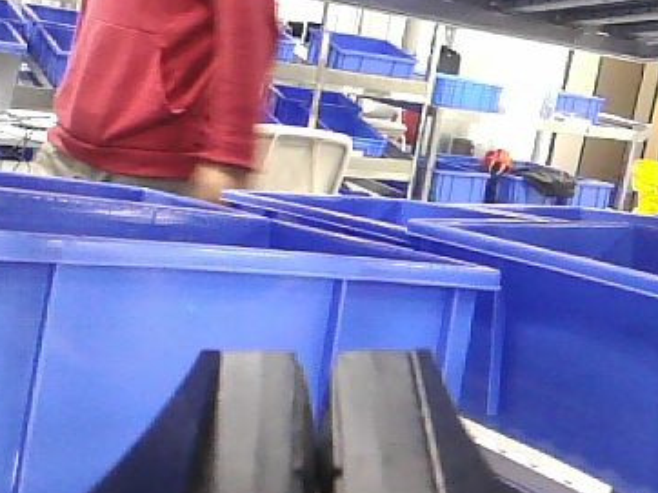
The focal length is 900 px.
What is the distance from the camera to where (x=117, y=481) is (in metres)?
0.089

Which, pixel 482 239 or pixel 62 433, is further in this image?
pixel 482 239

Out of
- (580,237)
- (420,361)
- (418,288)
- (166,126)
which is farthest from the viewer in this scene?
(166,126)

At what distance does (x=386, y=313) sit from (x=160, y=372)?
0.622ft

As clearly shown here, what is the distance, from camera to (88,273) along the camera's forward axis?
1.657 feet

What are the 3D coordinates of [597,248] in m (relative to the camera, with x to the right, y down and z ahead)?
(0.331, 0.001, 1.131)

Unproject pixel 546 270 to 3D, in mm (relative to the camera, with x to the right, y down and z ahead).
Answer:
(184, 19, 776)

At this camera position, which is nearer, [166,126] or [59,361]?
[59,361]

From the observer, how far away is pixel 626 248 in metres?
1.174

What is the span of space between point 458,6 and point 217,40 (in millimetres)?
458

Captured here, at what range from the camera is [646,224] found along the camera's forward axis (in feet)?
3.913

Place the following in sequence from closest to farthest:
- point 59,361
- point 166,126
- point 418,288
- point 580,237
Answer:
1. point 59,361
2. point 418,288
3. point 580,237
4. point 166,126

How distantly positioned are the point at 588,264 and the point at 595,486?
0.172 meters

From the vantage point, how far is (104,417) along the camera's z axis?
53.2 cm

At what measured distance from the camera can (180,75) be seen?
1.536 meters

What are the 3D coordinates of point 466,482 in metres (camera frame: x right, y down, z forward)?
(0.013, 0.023, 0.093)

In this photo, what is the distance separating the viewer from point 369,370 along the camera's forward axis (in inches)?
4.43

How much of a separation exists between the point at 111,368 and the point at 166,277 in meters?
0.060

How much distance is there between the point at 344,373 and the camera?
0.112 meters

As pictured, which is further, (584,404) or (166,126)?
(166,126)

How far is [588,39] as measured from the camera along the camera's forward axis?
4.481ft

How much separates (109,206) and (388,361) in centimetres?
80.9

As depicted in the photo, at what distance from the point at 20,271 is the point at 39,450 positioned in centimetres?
10.2
